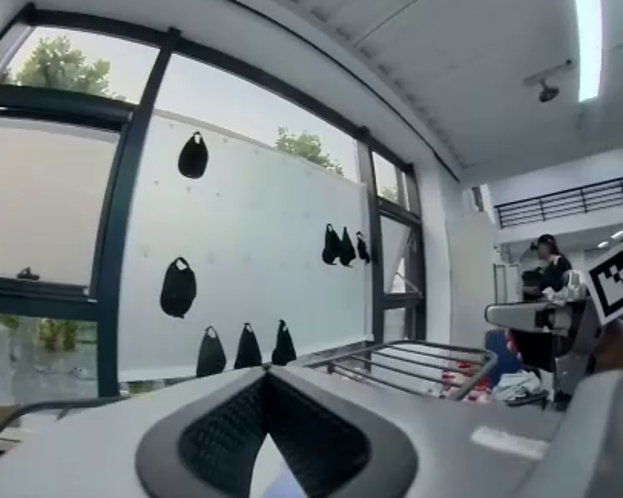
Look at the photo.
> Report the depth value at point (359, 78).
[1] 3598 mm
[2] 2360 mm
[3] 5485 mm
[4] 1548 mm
4
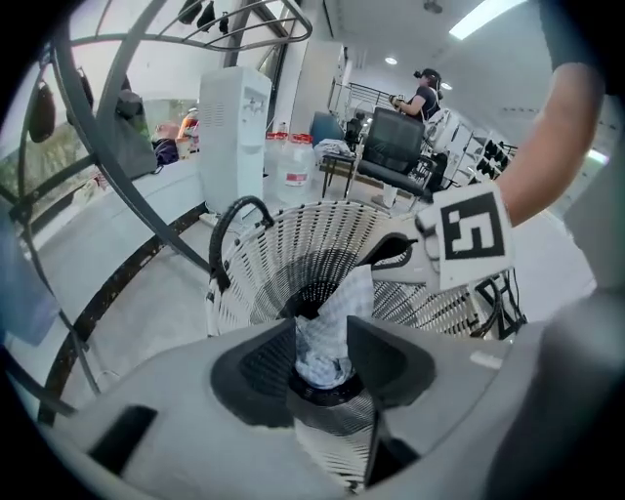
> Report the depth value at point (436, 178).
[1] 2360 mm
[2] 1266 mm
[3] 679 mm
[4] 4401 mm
1
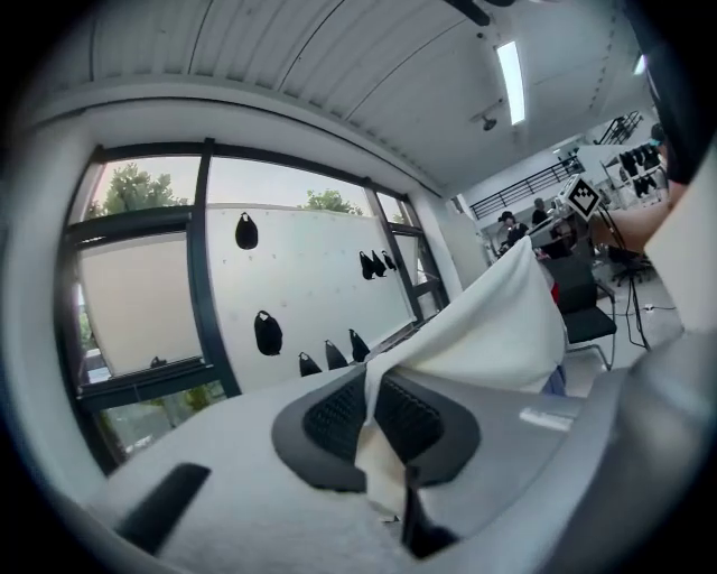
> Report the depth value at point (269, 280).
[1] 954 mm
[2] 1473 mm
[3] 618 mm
1
